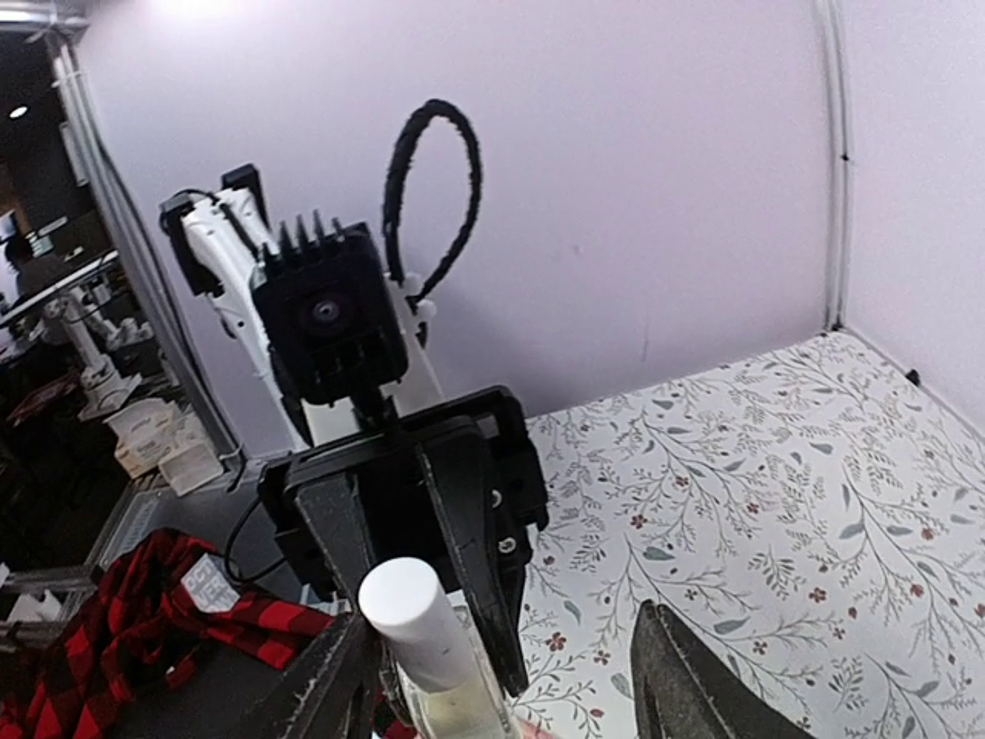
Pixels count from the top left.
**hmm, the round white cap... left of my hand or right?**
left

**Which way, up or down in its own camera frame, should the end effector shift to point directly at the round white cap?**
up

